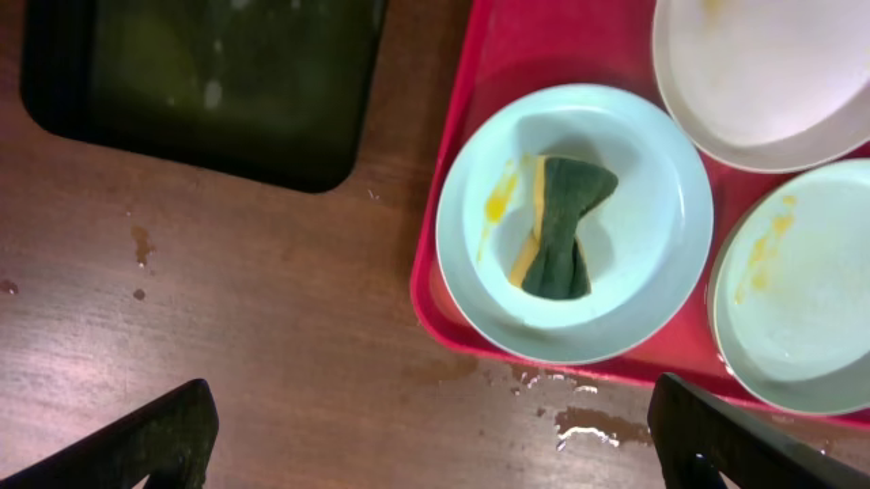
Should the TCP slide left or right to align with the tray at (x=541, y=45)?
right
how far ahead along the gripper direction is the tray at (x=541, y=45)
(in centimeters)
24.9
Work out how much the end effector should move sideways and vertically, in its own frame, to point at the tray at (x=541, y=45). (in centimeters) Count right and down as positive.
7.0, -6.3
